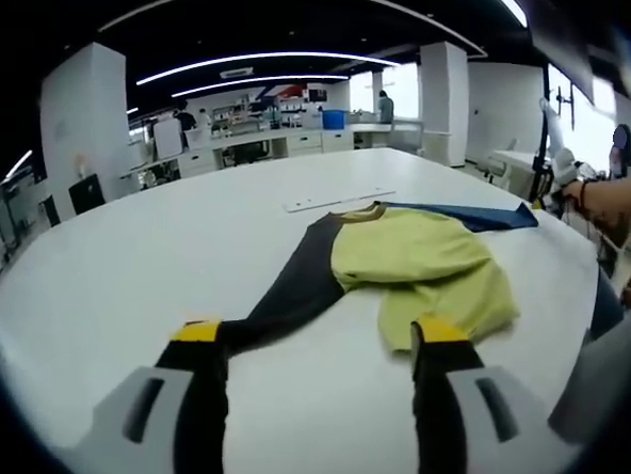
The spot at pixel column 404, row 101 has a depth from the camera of 473.4 cm.
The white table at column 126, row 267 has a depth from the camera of 33.9 cm.
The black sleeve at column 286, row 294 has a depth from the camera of 26.8 cm.
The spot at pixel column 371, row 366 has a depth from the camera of 19.0 cm.
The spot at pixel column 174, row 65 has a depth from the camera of 299.1 cm.
